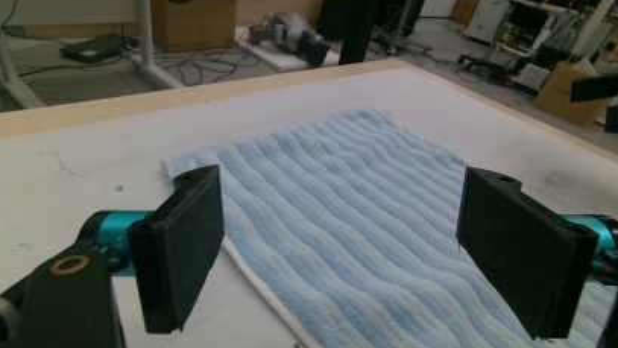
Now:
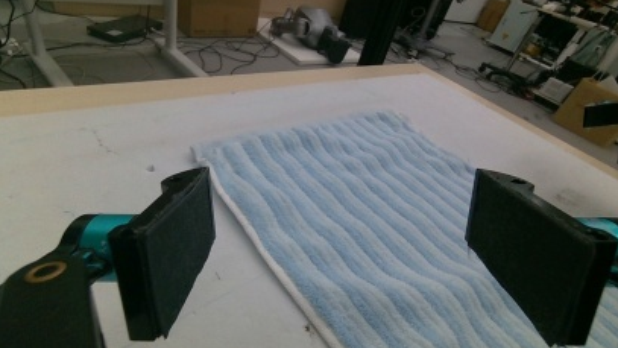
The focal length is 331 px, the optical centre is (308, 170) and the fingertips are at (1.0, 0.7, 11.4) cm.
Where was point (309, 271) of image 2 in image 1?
[295, 283]
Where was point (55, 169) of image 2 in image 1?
[10, 198]
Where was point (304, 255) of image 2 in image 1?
[288, 266]
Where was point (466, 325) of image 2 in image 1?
[467, 326]
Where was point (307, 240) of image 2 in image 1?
[291, 250]
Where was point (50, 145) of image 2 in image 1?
[6, 172]
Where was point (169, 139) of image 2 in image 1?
[138, 155]
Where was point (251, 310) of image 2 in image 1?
[233, 334]
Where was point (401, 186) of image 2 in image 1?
[388, 183]
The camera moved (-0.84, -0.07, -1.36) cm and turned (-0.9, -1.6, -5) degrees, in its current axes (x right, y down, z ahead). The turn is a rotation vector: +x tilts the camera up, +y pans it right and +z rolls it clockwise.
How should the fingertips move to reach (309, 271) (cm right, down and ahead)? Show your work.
Same point in image 1: (295, 283)
Lens distortion: small
With the camera's turn undone = (295, 283) rotated by (0.9, 1.6, 5) degrees = (295, 276)
Parallax in x = 295 − 309 = -14 px
Pixels from centre = 295 − 308 = -13 px
Depth = (focal length × move right − pixels from centre × move ahead) ÷ parallax = (331 × (-0.84) − (-13) × (-1.36)) ÷ (-14) = (-278.04 − 17.68) ÷ (-14) = -295.72 ÷ (-14) = 21.1 cm
Right of the camera = (x − centre x) × depth ÷ focal length = (309 − 308) × 21.1 ÷ 331 = 0.1 cm
Down from the camera = (y − centre y) × depth ÷ focal length = (271 − 170) × 21.1 ÷ 331 = 6.4 cm
From the fingertips = (right, down, depth) − fingertips = (0.1, 6.4, 21.1) − (1.0, 0.7, 11.4) = (-0.9, 5.7, 9.7) cm
Between the fingers? no
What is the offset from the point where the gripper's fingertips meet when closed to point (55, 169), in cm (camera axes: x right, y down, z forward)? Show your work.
Same point in image 1: (10, 198)
Lens distortion: small
With the camera's turn undone = (10, 198) rotated by (0.9, 1.6, 5) degrees = (25, 167)
Parallax in x = 25 − 55 = -30 px
Pixels from centre = 25 − 308 = -283 px
Depth = (focal length × move right − pixels from centre × move ahead) ÷ parallax = (331 × (-0.84) − (-283) × (-1.36)) ÷ (-30) = (-278.04 − 384.88) ÷ (-30) = -662.92 ÷ (-30) = 22.1 cm
Right of the camera ≈ -17.1 cm
Down from the camera ≈ -0.1 cm
From the fingertips = (right, down, depth) − fingertips = (-17.1, -0.1, 22.1) − (1.0, 0.7, 11.4) = (-18.1, -0.8, 10.7) cm
Between the fingers? no
